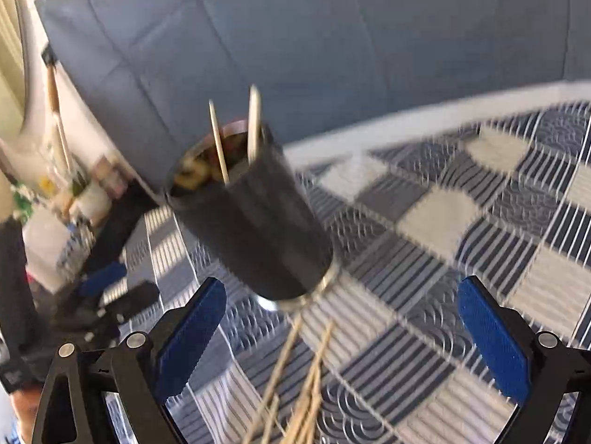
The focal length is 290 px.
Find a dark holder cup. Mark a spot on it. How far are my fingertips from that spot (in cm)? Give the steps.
Where the fingertips would meet: pixel (340, 278), depth ≈ 12.9 cm
Dark holder cup: pixel (258, 224), depth ≈ 20.6 cm
Forward = object depth - fingertip depth = 20.6 - 12.9 = 7.7 cm
Right of the fingertips ≈ -5.9 cm
Down from the fingertips ≈ -1.8 cm
Total distance = sqrt(forward^2 + right^2 + down^2) = sqrt(7.7^2 + (-5.9)^2 + (-1.8)^2) = 9.9 cm
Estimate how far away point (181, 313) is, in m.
0.081
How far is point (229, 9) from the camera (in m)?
0.328
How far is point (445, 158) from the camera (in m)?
0.349
